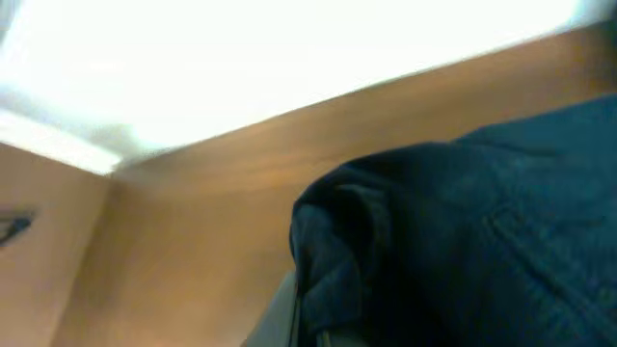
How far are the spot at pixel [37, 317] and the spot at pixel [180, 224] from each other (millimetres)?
Somewhere around 539 millimetres.
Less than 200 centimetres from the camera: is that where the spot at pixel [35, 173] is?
yes
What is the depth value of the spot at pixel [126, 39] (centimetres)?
Roughly 48.4 centimetres from the viewpoint.
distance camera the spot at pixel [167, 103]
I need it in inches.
It's roughly 26.1 inches from the lens.
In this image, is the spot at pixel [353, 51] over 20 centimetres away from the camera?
yes
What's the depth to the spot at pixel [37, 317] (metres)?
About 0.818 metres.
